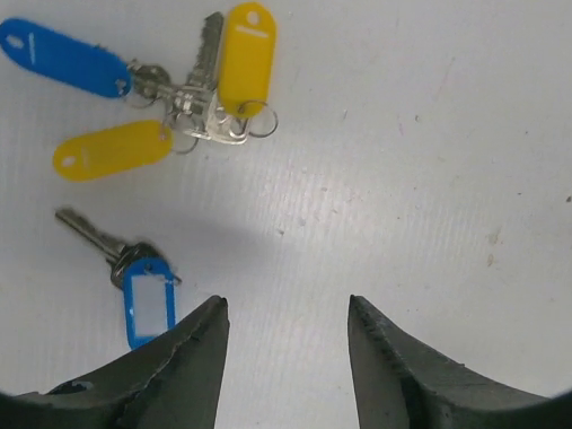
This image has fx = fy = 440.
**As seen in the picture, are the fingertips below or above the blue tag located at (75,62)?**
Below

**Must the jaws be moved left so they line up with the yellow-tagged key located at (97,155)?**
Yes

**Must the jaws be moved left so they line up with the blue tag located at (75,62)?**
Yes

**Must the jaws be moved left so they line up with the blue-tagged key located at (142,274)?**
Yes

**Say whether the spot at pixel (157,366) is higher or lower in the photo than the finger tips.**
Lower

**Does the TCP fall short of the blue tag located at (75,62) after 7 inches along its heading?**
No

